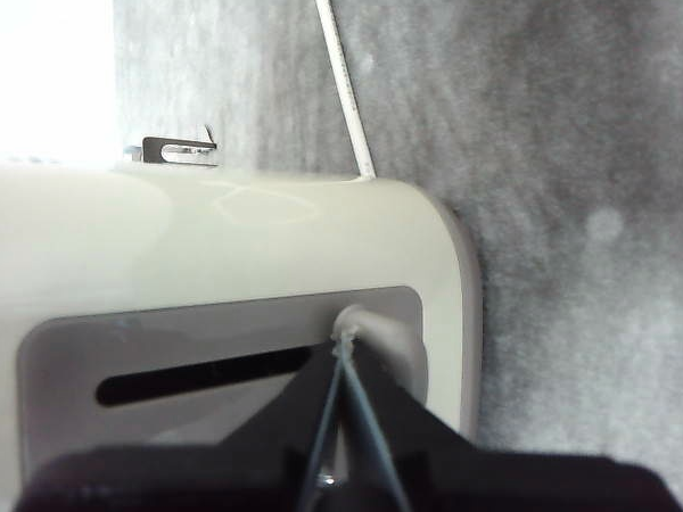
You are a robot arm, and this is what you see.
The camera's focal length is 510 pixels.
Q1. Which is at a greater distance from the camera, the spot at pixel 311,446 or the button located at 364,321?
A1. The button located at 364,321.

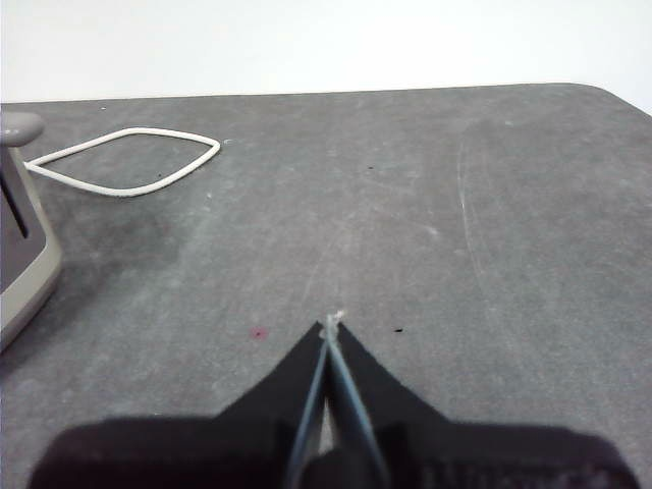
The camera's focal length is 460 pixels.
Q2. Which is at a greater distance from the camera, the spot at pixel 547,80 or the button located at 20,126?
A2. The spot at pixel 547,80.

